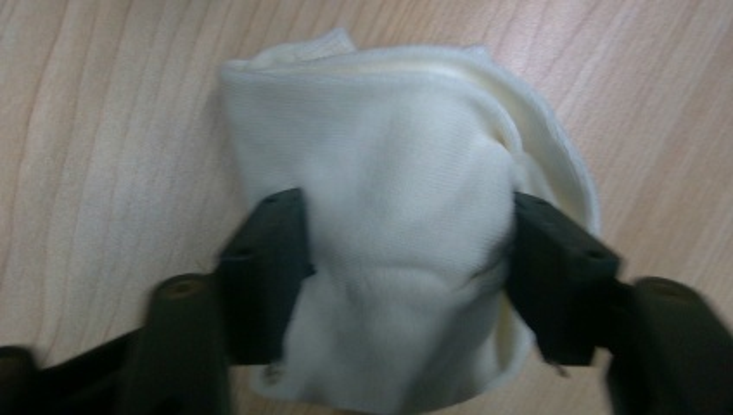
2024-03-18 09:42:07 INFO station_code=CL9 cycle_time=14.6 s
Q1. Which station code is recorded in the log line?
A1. The recorded station code is CL9.

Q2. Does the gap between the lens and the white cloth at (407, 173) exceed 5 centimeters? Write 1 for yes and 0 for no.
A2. 1

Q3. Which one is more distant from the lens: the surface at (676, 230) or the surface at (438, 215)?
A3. My answer is the surface at (676, 230).

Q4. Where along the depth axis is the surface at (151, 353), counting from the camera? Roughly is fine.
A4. 5 centimeters.

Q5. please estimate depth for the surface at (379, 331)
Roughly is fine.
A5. Depth: 9 centimeters.

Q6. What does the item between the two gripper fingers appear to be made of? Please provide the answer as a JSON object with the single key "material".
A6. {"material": "fabric"}

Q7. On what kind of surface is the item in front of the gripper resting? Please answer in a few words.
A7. A light wood-grain surface

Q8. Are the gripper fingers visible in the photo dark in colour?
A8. Yes, the gripper fingers are dark in colour.

